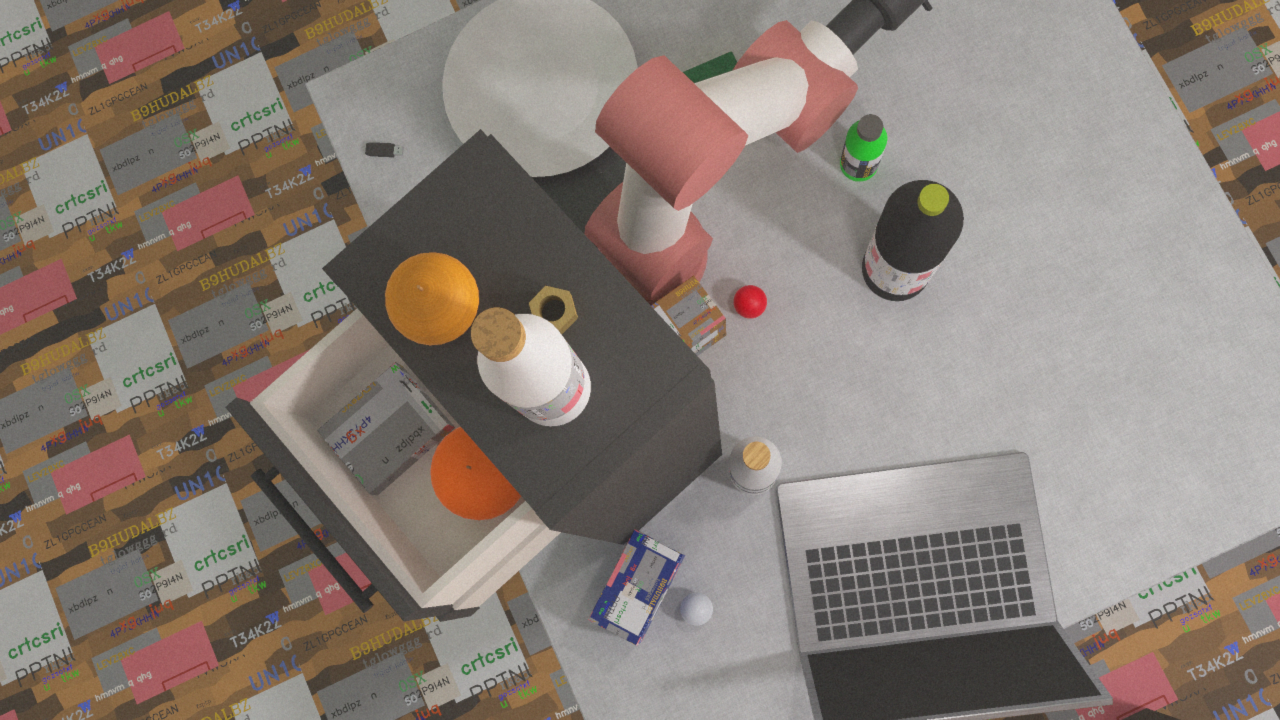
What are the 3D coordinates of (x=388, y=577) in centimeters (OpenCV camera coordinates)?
(-19.5, 16.9, 97.8)

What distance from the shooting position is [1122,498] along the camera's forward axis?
1.547 metres

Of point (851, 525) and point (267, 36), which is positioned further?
point (267, 36)

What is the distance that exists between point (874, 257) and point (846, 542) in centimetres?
35.2

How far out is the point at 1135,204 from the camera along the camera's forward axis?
1605mm

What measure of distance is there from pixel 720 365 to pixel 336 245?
40.34 inches

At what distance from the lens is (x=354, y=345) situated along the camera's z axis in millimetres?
1077

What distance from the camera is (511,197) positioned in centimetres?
99.6

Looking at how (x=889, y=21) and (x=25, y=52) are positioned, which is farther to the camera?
(x=25, y=52)

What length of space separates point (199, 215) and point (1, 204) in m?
0.394

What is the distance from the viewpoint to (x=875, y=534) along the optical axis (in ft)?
5.086

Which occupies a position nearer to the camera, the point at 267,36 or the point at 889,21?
the point at 889,21

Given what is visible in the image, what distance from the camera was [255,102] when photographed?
2412 mm

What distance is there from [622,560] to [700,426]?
0.407 metres

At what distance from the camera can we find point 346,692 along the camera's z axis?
2.218 meters

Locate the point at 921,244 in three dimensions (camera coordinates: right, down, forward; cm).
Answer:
(30.5, -12.5, 136.3)

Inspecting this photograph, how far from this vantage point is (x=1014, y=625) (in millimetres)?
1521

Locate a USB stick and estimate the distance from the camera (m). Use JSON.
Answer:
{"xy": [383, 149], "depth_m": 1.684}
